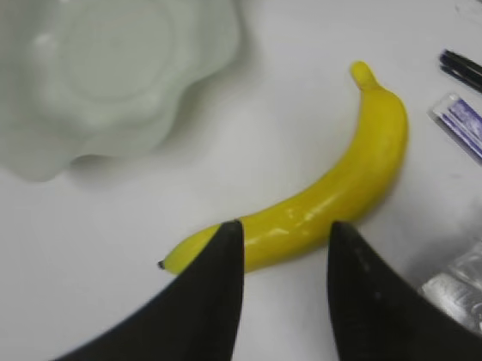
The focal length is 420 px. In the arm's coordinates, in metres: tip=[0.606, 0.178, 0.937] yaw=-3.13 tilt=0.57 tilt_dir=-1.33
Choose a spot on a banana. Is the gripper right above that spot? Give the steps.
Banana: pixel (287, 229)
Spot straight below the gripper: (310, 236)
Gap right in the image ~ -0.013 m
Gap up in the image ~ 0.003 m
Image right, in the arm's axes = (cos(yaw), sin(yaw)) = (cos(-3.13), sin(-3.13)) = (-1.000, -0.012)
Image up, in the arm's axes = (-sin(yaw), cos(yaw)) = (0.012, -1.000)
Move = gap right * image right + gap up * image up = -0.013 * (-1.000, -0.012) + 0.003 * (0.012, -1.000) = (0.013, -0.003) m
Goal = tip + move = (0.606, 0.178) + (0.013, -0.003) = (0.619, 0.175) m
Distance to move = sqrt(0.013**2 + (-0.003)**2) = 0.013 m
Lined up (within 0.02 m)? 0.013 < 0.02, so yes
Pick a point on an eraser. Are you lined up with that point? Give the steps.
Eraser: pixel (453, 113)
Spot straight below the gripper: (310, 236)
Gap right in the image ~ 0.090 m
Gap up in the image ~ 0.077 m
Image right, in the arm's axes = (cos(yaw), sin(yaw)) = (cos(-3.13), sin(-3.13)) = (-1.000, -0.012)
Image up, in the arm's axes = (-sin(yaw), cos(yaw)) = (0.012, -1.000)
Move = gap right * image right + gap up * image up = 0.090 * (-1.000, -0.012) + 0.077 * (0.012, -1.000) = (-0.089, -0.078) m
Goal = tip + move = (0.606, 0.178) + (-0.089, -0.078) = (0.517, 0.100) m
Distance to move = sqrt((-0.089)**2 + (-0.078)**2) = 0.118 m
Lined up (within 0.02 m)? 0.118 >= 0.02, so no
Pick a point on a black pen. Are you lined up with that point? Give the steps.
Black pen: pixel (460, 68)
Spot straight below the gripper: (310, 236)
Gap right in the image ~ 0.098 m
Gap up in the image ~ 0.109 m
Image right, in the arm's axes = (cos(yaw), sin(yaw)) = (cos(-3.13), sin(-3.13)) = (-1.000, -0.012)
Image up, in the arm's axes = (-sin(yaw), cos(yaw)) = (0.012, -1.000)
Move = gap right * image right + gap up * image up = 0.098 * (-1.000, -0.012) + 0.109 * (0.012, -1.000) = (-0.097, -0.110) m
Goal = tip + move = (0.606, 0.178) + (-0.097, -0.110) = (0.509, 0.068) m
Distance to move = sqrt((-0.097)**2 + (-0.110)**2) = 0.147 m
Lined up (within 0.02 m)? 0.147 >= 0.02, so no
